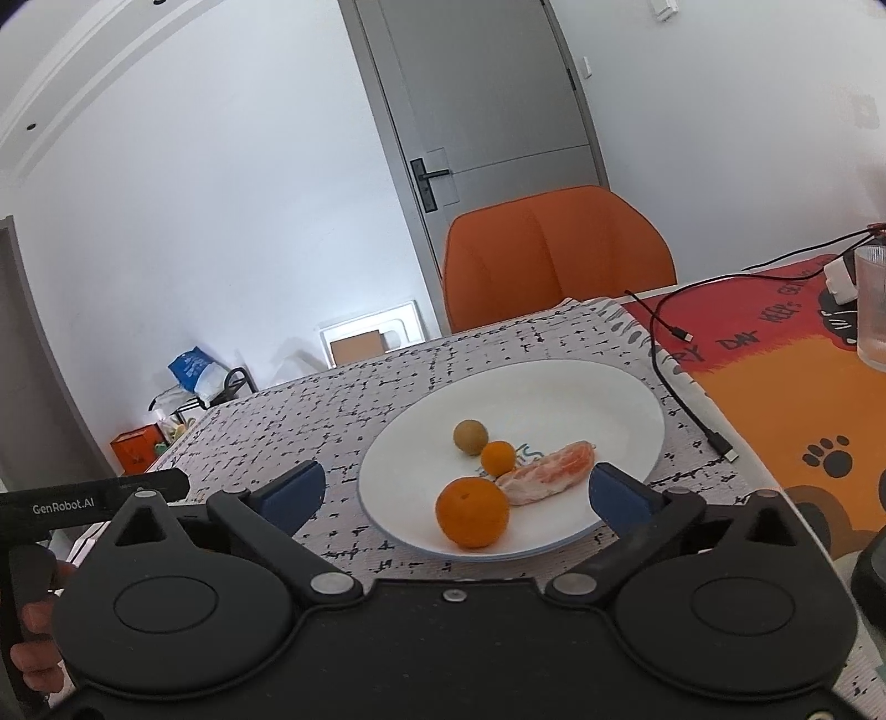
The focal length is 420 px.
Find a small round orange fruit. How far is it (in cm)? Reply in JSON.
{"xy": [472, 508], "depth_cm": 21.2}
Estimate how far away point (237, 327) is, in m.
1.844
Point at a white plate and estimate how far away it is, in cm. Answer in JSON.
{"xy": [542, 406], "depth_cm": 32.5}
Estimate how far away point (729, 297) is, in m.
0.451
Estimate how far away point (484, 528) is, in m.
0.209
